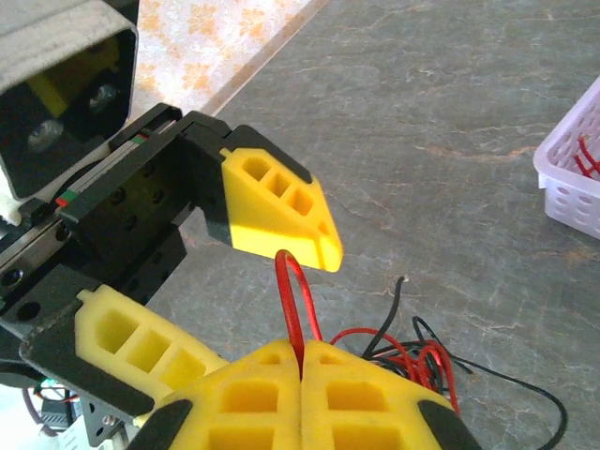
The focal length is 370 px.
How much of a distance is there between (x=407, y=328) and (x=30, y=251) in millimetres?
278

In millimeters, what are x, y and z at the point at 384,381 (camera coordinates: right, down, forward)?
(16, 30, 70)

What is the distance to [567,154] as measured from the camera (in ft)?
0.900

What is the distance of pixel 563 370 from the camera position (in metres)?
0.253

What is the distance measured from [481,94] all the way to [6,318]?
441 millimetres

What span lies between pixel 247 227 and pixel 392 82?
38.1 cm

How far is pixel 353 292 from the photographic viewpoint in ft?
1.159

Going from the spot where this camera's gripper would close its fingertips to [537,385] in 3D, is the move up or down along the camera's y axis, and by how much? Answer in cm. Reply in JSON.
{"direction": "down", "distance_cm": 8.0}

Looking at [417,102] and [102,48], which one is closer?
[102,48]

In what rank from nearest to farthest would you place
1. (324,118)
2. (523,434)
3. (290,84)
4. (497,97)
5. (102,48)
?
(102,48)
(523,434)
(497,97)
(324,118)
(290,84)

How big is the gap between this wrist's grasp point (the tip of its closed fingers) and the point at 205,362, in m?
0.034

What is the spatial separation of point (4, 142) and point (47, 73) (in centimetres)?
2.2

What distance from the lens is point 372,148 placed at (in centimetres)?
43.3

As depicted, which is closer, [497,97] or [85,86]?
[85,86]

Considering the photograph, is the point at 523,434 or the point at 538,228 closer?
the point at 523,434

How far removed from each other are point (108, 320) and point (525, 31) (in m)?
0.503

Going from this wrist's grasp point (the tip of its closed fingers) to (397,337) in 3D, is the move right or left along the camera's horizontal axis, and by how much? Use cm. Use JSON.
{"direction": "right", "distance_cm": 8.0}

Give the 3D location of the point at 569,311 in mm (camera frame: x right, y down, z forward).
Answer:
(197, 66, 268)

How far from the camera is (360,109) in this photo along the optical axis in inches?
18.70

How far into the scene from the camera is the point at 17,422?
470mm

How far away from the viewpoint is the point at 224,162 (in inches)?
5.79

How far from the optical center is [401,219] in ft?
1.209

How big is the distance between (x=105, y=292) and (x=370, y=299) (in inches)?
10.55

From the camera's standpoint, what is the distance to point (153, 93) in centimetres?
63.8

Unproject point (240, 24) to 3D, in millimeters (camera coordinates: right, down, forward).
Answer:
(-115, -359, 663)

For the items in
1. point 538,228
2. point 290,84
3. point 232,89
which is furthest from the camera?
point 232,89

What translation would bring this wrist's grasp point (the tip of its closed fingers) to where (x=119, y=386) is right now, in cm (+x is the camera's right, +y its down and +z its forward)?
(-5.0, 1.0, 0.5)
